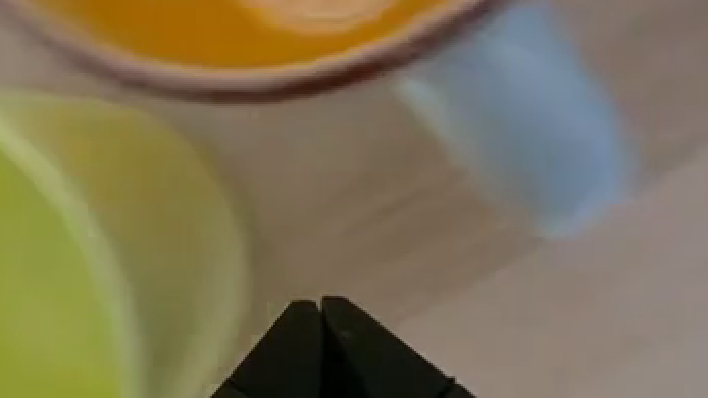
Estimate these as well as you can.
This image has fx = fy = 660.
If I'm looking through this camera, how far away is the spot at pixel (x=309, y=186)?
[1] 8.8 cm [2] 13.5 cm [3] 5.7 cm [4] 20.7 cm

4

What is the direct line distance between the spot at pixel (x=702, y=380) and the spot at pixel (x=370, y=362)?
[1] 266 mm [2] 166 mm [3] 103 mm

2

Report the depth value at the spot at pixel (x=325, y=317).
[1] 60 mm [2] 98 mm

2

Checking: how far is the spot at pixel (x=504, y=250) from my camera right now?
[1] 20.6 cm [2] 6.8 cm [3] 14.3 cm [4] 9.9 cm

1

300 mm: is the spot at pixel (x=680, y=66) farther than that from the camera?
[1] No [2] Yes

1

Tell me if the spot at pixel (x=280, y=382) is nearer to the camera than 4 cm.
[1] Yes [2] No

2

